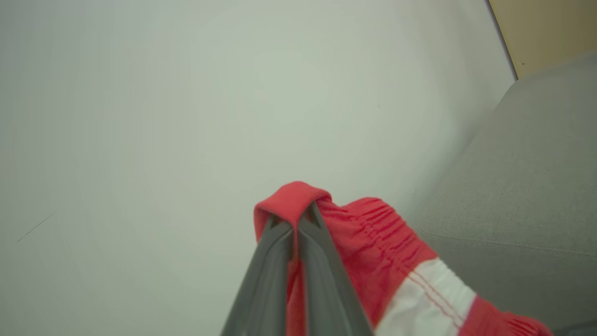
Q1. Please tell me whether pixel column 76, row 186 or pixel column 191, row 37 is farther from the camera. Return JSON.
A1. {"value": "pixel column 191, row 37"}

Q2. Who's farther from the camera here, pixel column 382, row 121 or pixel column 120, row 273? Return JSON.
A2. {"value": "pixel column 382, row 121"}

Q3. Which is nearest the camera out of pixel column 530, row 260 and pixel column 139, row 140? Return JSON.
A3. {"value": "pixel column 530, row 260"}

Q4. Does pixel column 91, row 252 lie beyond 330 mm of the camera? Return JSON.
A4. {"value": true}

